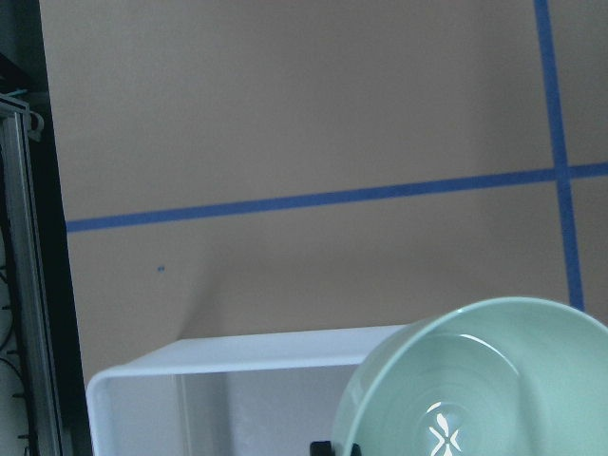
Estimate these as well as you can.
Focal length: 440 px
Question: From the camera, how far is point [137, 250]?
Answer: 0.361 metres

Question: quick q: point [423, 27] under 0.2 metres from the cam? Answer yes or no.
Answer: no

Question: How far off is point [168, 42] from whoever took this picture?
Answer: 0.355 metres

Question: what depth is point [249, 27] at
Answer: 0.348 metres

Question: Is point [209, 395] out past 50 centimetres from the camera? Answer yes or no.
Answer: no

